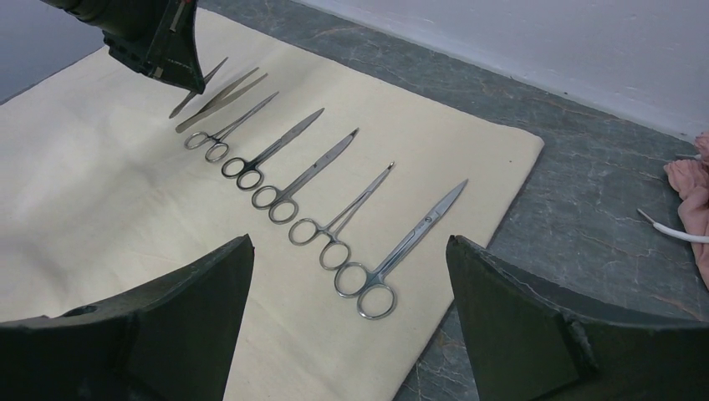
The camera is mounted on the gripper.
Prompt: How far do the arm's fingertips sit from the long scissors @ (x=249, y=166)? Reply in plain English.
Response: Something like 25.7 centimeters.

Prompt: am i left of the thin silver instrument @ (x=215, y=138)
(Y/N)
Response: N

Prompt: How far is the thin silver instrument @ (x=215, y=138) in front of your fingers, counting only the direction they point? Reply in plain English.
Response: Roughly 23.0 centimeters.

